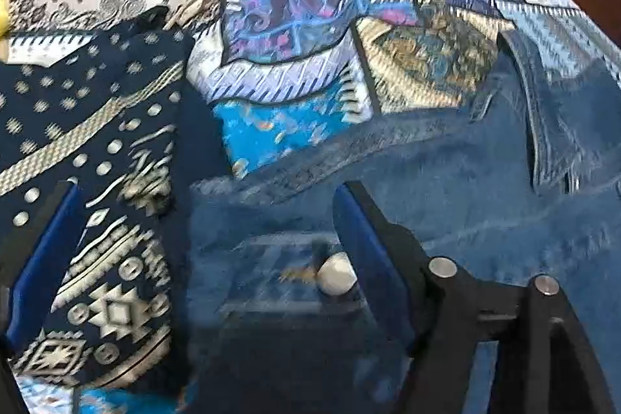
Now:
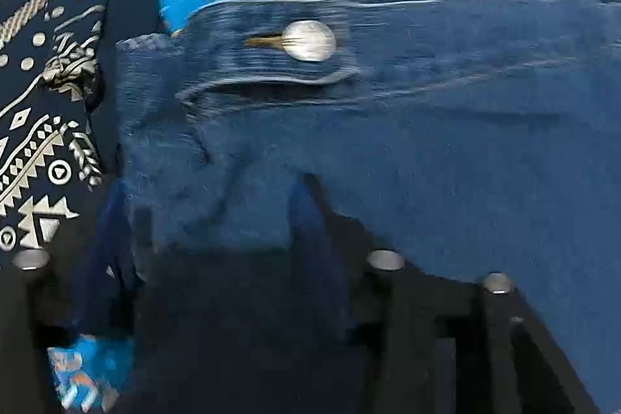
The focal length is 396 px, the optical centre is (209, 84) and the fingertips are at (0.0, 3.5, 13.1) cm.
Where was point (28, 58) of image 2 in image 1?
[105, 163]
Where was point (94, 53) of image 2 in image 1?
[167, 172]
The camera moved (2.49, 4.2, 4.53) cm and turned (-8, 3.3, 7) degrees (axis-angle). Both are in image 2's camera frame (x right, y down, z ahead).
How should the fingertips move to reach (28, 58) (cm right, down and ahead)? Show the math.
In image 1: (105, 163)
Lens distortion: too large to triangulate
Depth ~ 21.5 cm
Right of the camera ~ -10.6 cm
Down from the camera ~ -1.6 cm
From the fingertips = (right, down, depth) - fingertips = (-10.6, -1.6, 21.5) - (0.0, 3.5, 13.1) = (-10.6, -5.1, 8.4) cm
If I closed now, would that point be between the fingertips? no
